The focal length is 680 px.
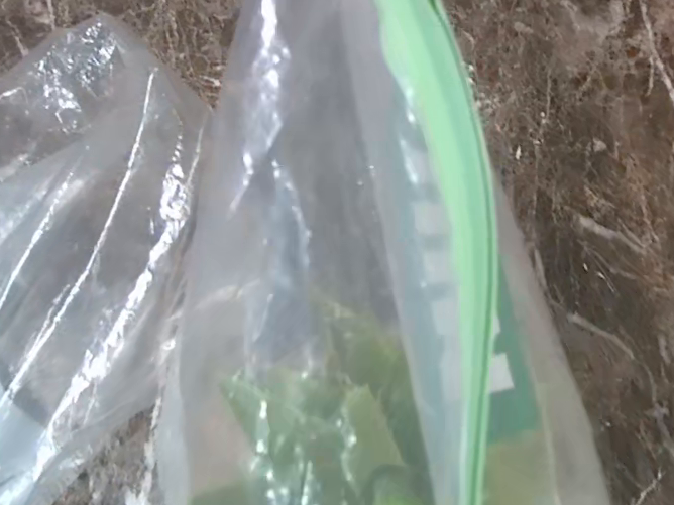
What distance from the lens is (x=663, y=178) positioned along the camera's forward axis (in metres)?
0.375

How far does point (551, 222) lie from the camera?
37.4 centimetres

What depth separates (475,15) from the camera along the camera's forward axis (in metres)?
0.402

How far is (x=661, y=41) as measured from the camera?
39.1 centimetres

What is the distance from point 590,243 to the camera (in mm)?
371

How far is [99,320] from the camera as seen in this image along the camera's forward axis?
1.241 ft
